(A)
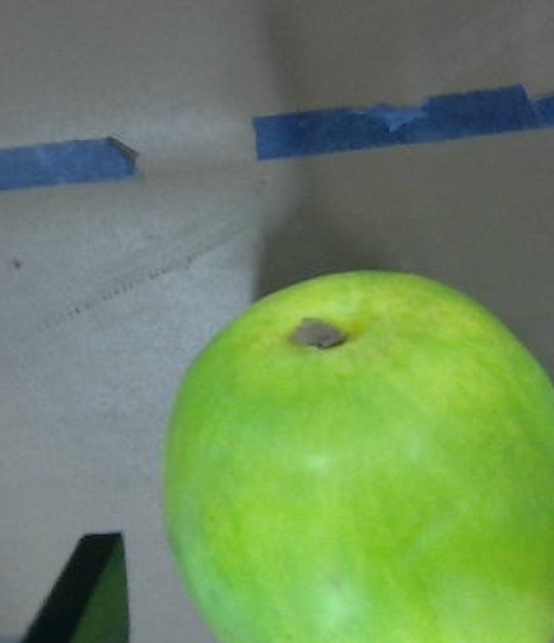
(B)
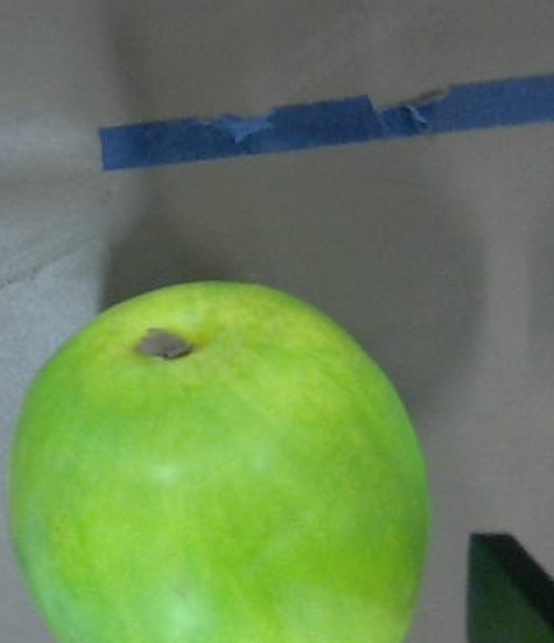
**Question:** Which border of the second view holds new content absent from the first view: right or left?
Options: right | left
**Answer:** right

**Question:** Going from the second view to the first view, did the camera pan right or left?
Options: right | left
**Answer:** left

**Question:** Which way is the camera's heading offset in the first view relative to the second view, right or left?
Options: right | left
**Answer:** left

